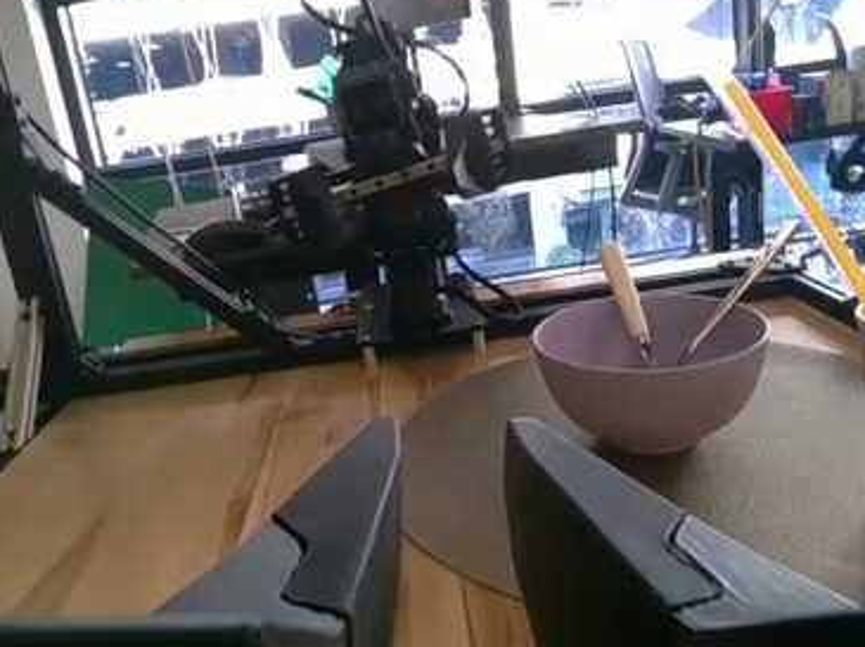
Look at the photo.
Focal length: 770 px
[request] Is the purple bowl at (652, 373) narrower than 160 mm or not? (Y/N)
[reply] Y.
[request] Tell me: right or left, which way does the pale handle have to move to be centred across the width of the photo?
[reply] Left.
